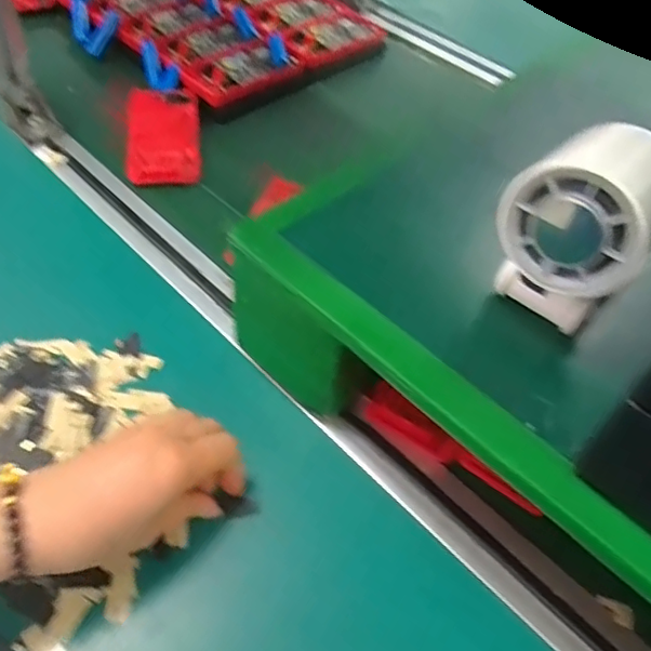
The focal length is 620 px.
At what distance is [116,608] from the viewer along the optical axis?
1.053 feet

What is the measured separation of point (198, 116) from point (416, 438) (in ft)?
1.203

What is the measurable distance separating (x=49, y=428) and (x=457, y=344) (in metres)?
0.250

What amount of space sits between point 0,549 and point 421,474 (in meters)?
0.244

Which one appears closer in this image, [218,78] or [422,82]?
[218,78]

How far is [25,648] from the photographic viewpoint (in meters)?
0.302

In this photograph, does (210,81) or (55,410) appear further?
(210,81)

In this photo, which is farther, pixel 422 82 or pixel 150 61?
pixel 422 82

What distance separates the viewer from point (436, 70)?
0.715m

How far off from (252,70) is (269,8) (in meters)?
0.139

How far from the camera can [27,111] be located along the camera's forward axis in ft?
1.815

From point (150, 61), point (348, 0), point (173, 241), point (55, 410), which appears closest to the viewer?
point (55, 410)

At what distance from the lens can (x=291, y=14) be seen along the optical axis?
2.328 ft

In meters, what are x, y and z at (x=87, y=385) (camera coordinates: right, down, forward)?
(-0.158, 0.040, 0.402)

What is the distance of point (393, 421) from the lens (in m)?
0.401

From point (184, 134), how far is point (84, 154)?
92mm

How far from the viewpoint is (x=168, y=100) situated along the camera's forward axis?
0.576 metres

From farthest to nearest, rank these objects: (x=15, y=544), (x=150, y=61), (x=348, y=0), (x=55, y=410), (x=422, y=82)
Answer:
1. (x=348, y=0)
2. (x=422, y=82)
3. (x=150, y=61)
4. (x=55, y=410)
5. (x=15, y=544)

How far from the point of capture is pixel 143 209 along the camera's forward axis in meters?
0.515

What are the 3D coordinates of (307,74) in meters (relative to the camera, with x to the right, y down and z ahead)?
(-0.019, -0.264, 0.657)

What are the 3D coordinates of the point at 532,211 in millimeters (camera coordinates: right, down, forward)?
(92, -51, 286)

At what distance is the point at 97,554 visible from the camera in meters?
0.290

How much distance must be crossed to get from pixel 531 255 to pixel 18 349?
328 millimetres
